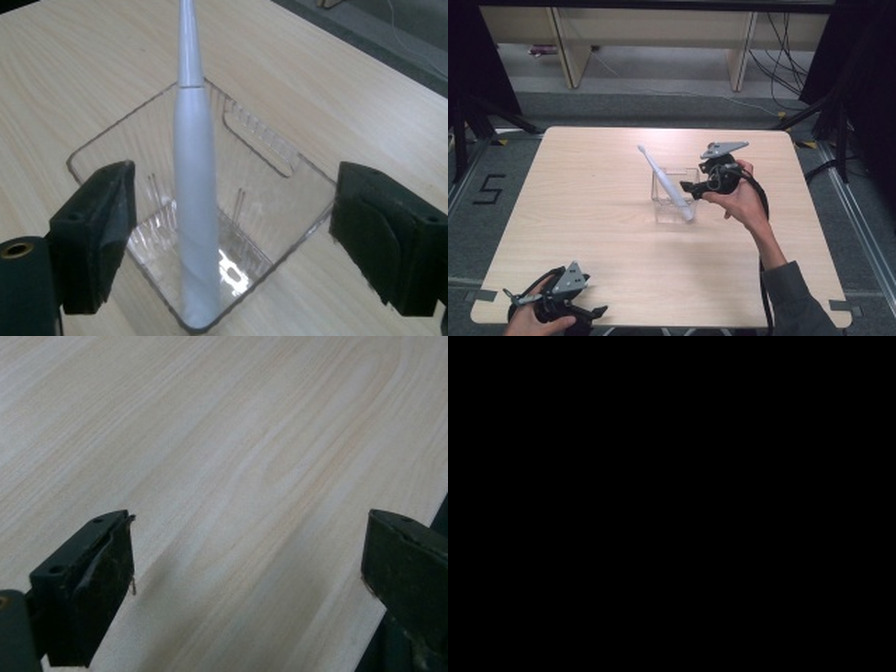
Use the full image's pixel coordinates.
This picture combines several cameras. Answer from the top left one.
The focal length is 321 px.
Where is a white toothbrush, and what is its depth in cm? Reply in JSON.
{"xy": [196, 166], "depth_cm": 17.6}
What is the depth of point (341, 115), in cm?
33.1
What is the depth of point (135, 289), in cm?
22.9
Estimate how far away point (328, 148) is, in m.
0.305
